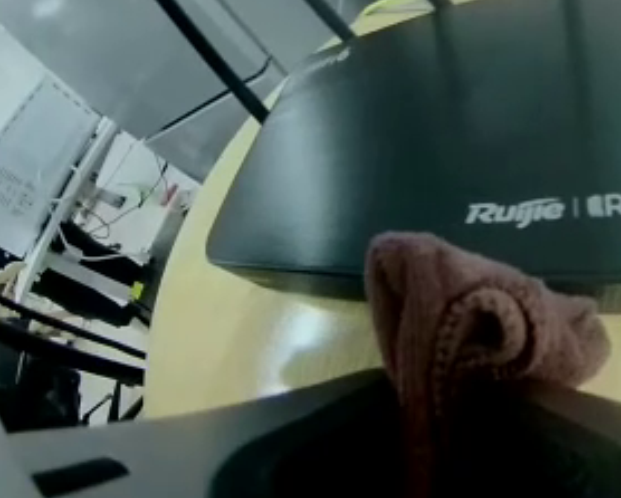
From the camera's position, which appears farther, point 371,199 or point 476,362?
point 371,199

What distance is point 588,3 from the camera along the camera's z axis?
93 millimetres

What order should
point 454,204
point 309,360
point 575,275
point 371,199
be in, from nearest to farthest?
point 575,275, point 454,204, point 371,199, point 309,360

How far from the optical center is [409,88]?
146mm

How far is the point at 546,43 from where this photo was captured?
10.2 centimetres

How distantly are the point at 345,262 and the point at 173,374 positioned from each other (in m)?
0.181

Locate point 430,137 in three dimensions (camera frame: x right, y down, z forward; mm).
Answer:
(46, -45, 123)

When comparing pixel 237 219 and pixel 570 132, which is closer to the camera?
pixel 570 132

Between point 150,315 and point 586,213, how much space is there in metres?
0.973

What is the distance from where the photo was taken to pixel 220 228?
20.2cm

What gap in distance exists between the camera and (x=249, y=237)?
0.581 ft

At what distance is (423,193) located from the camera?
0.376 feet

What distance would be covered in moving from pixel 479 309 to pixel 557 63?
0.345 feet

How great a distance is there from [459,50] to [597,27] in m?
0.068

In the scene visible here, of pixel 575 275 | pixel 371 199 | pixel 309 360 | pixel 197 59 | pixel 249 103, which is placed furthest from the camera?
pixel 197 59

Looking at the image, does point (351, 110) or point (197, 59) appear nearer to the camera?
point (351, 110)

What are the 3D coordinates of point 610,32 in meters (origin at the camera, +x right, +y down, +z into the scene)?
(0.116, -0.090, 0.081)

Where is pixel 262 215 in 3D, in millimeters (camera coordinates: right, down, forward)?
(-25, -17, 178)

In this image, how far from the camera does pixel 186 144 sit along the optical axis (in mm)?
830

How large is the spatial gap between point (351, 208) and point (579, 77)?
10.6 cm

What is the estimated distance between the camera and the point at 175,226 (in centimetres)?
100.5

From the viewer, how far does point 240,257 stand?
0.574 feet

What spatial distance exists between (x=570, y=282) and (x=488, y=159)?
0.052 m
